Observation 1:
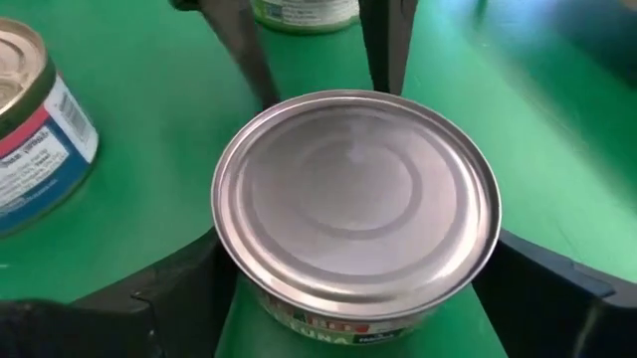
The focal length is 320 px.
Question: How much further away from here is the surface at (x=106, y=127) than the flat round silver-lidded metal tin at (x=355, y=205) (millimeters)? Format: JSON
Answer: {"estimate_mm": 68}

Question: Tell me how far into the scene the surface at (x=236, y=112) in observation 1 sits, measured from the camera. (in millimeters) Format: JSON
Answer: {"estimate_mm": 163}

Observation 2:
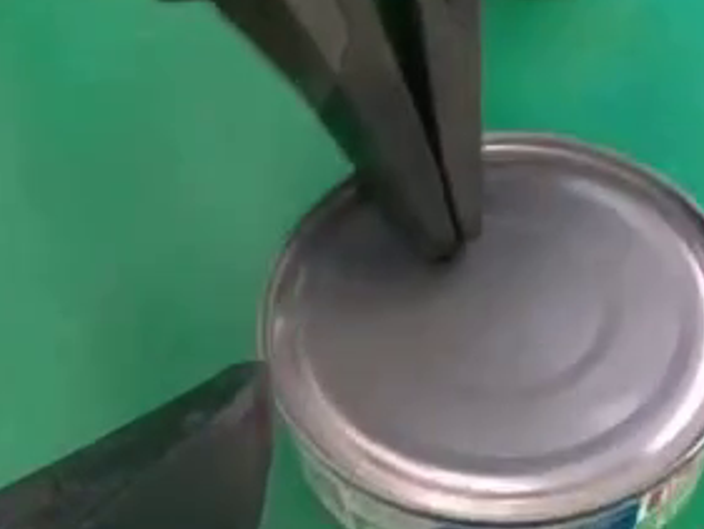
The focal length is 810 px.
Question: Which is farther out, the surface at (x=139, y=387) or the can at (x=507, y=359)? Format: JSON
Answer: {"estimate": "surface at (x=139, y=387)"}

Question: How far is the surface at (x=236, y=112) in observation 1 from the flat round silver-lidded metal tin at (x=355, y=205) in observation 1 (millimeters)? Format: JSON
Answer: {"estimate_mm": 100}

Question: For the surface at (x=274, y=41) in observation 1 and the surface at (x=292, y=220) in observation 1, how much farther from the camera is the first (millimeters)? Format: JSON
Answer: {"estimate_mm": 115}

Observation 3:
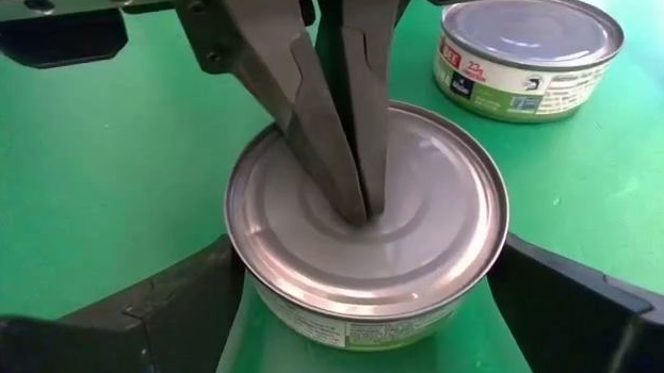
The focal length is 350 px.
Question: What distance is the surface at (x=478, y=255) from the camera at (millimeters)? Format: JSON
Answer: {"estimate_mm": 93}

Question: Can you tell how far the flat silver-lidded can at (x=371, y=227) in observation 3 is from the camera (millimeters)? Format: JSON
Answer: {"estimate_mm": 100}

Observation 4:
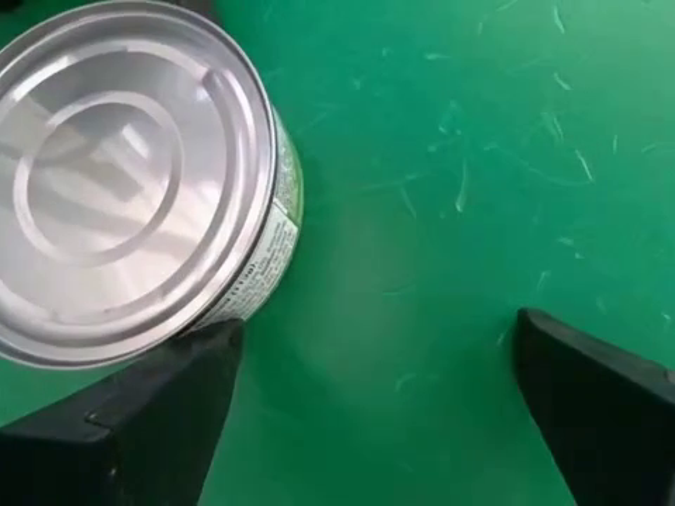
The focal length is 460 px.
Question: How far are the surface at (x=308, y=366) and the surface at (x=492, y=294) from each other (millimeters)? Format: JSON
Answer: {"estimate_mm": 49}

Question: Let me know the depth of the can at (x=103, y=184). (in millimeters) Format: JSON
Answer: {"estimate_mm": 109}

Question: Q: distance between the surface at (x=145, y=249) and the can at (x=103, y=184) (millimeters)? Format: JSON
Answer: {"estimate_mm": 23}

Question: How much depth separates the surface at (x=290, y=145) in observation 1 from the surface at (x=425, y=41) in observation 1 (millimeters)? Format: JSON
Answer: {"estimate_mm": 107}

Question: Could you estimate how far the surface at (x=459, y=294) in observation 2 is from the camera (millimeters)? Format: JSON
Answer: {"estimate_mm": 144}

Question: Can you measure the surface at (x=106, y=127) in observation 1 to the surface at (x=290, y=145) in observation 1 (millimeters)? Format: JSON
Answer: {"estimate_mm": 112}

